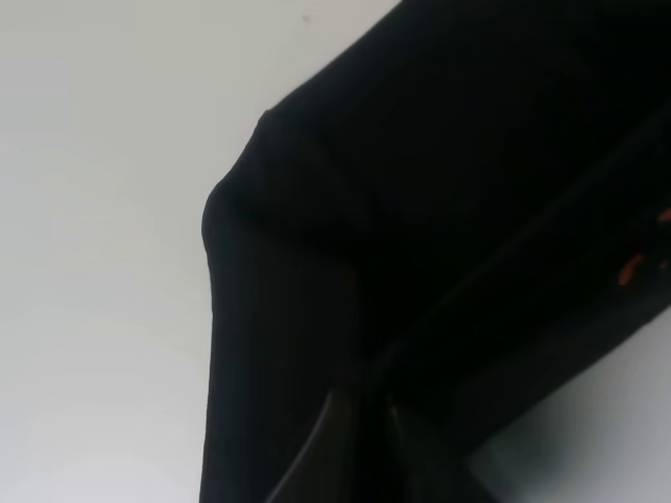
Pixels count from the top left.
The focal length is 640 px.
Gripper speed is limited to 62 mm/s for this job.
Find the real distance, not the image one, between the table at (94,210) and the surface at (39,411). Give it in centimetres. 9.8
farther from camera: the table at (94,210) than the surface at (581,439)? Yes.
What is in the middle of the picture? It is a black piece of what looks like folded cloth.
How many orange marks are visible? There are two orange marks visible.
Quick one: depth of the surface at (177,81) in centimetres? 30.2
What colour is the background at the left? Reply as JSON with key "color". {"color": "white"}
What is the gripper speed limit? The gripper speed limit is 62 mm/s.
